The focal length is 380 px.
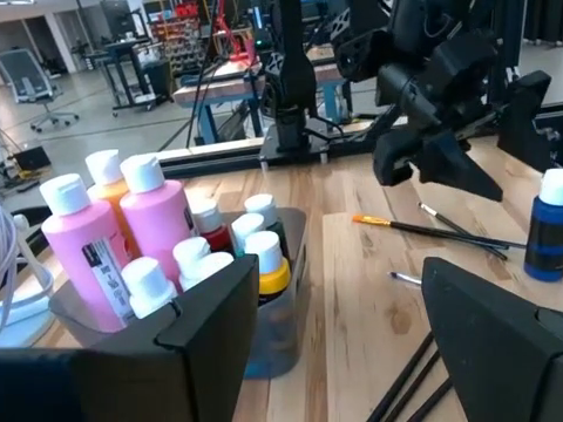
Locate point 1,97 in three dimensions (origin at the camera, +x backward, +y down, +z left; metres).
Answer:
(-4.837, -1.374, 3.387)

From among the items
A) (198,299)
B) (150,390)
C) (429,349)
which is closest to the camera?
(150,390)

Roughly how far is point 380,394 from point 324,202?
0.307m

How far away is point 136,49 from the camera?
5.120 m

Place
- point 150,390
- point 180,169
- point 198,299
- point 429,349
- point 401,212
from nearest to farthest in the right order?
point 150,390, point 198,299, point 429,349, point 401,212, point 180,169

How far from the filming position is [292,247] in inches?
13.54

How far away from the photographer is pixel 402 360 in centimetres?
27.7

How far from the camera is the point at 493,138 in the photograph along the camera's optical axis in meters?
0.611

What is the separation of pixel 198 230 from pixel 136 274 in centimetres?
8.8

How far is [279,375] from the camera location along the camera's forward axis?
0.287 meters

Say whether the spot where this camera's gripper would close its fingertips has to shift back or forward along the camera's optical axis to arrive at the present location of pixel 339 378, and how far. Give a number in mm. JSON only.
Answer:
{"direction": "forward", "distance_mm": 166}

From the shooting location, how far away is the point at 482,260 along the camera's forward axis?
35.7 cm

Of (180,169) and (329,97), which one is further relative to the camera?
(329,97)

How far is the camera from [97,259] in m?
0.292

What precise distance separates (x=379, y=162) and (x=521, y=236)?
176 millimetres

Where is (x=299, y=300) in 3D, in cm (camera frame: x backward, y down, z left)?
(-32.0, 7.6, -1.6)

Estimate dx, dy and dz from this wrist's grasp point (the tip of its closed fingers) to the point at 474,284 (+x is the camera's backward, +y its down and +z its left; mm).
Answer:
(27, -4, -25)

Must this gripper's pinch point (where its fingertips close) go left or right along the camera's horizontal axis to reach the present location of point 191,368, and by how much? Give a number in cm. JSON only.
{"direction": "left", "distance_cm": 3.2}

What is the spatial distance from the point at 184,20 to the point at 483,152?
5.476 metres

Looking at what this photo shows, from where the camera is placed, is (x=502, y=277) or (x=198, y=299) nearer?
(x=198, y=299)

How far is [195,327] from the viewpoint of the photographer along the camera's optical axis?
67 mm

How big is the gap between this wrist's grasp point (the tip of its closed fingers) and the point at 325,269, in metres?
0.293

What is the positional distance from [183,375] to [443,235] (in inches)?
15.41

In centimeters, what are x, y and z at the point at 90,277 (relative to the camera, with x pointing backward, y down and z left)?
(-29.6, 5.0, 14.3)

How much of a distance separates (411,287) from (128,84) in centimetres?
553.9

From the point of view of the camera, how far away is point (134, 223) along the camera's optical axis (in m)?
0.299

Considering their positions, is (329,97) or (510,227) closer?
(510,227)
